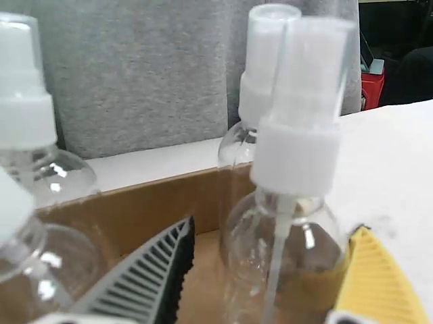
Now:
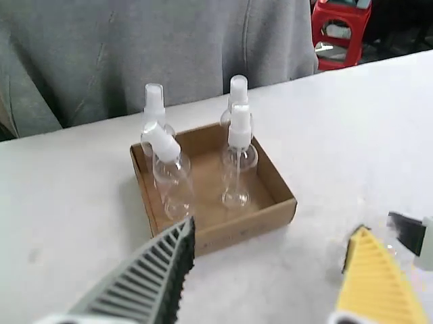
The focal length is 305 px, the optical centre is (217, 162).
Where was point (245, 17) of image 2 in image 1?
hidden
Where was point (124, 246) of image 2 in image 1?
out of view
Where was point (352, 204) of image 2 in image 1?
out of view
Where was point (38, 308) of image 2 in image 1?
out of view
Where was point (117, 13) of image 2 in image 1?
[52, 10]
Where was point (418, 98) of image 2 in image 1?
out of view
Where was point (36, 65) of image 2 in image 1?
out of view
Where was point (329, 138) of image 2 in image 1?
out of view
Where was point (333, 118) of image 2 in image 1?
out of view
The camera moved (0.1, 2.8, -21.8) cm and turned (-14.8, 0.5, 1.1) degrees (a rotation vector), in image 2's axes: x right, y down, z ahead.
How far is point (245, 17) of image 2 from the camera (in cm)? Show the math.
Match in image 1: hidden, so can't triangulate
Depth: about 48.4 cm
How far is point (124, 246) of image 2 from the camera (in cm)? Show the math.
Match in image 1: out of view, so can't triangulate
Depth: about 34.3 cm
